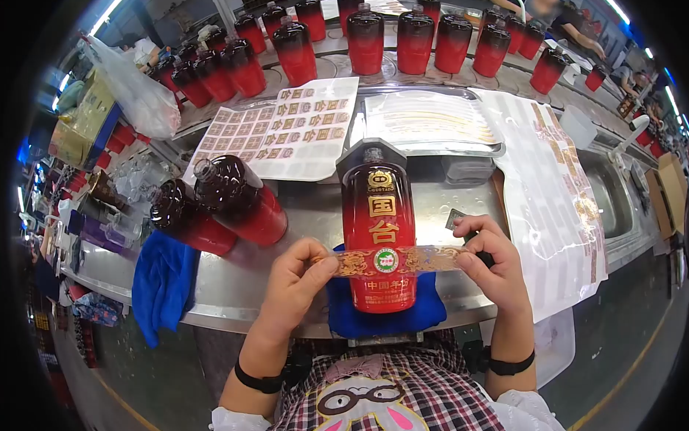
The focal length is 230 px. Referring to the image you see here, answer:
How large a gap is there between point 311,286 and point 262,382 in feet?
0.56

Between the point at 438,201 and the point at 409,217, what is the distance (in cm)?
14.4

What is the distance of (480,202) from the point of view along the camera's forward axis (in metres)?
0.35

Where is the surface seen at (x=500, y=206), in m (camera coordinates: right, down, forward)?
(0.286, -0.020, 0.349)

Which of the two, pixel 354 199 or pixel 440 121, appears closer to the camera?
pixel 354 199

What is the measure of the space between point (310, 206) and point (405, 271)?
22.0cm

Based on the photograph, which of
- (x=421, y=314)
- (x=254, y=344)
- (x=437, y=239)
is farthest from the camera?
(x=437, y=239)

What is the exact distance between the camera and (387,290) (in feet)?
0.72

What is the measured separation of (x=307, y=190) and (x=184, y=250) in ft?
0.94

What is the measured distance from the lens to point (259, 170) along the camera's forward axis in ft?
1.16

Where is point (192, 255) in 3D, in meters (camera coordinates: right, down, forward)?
(-0.306, 0.074, 0.377)

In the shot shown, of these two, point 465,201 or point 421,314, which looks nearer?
point 421,314

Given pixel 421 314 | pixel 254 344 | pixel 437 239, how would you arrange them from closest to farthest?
pixel 254 344, pixel 421 314, pixel 437 239

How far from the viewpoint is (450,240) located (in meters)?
0.34

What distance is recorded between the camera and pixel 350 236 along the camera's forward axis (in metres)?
0.25

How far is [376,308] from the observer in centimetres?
23.9

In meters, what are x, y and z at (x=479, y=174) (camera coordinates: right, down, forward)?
(0.236, -0.076, 0.346)

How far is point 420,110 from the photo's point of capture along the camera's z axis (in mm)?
389

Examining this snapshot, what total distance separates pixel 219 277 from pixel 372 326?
0.29 meters

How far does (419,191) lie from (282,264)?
0.854ft

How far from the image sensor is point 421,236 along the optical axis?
35.1 centimetres

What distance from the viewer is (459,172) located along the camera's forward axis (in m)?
0.34

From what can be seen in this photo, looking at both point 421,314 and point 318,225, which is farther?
point 318,225
